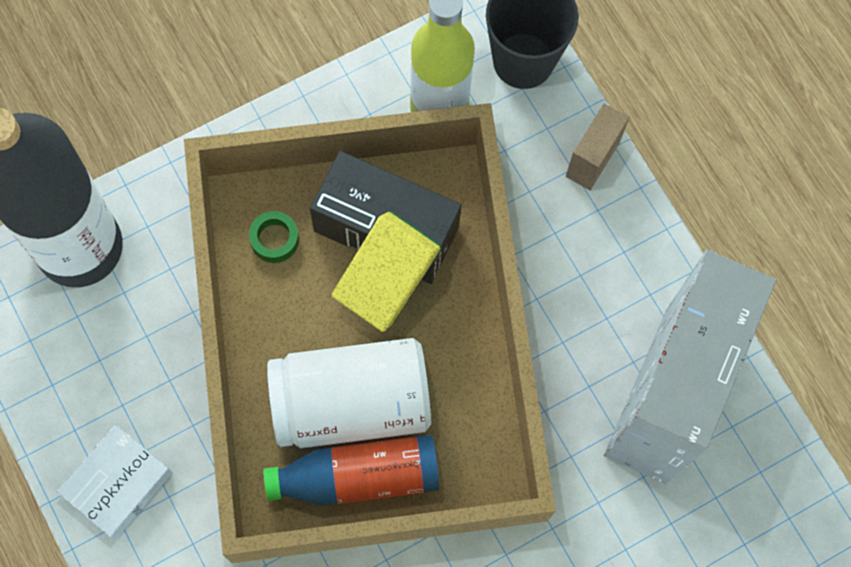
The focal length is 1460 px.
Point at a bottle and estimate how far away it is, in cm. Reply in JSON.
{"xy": [441, 59], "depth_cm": 134.7}
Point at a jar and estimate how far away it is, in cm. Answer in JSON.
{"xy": [349, 393], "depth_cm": 132.8}
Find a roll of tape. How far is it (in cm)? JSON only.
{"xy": [266, 222], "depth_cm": 145.1}
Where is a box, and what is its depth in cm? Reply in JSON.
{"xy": [690, 368], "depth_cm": 122.9}
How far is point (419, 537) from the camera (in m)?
1.373
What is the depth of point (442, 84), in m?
1.381
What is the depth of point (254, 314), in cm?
143.7
